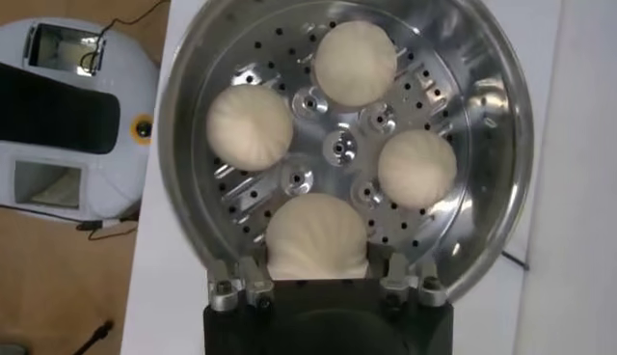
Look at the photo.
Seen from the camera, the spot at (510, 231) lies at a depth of 10.2in.
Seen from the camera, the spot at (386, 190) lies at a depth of 11.6in.
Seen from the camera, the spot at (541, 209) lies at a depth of 19.6in.
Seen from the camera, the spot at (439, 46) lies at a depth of 12.5in.
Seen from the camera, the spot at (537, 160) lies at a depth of 20.1in.
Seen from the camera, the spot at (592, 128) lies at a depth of 18.4in.
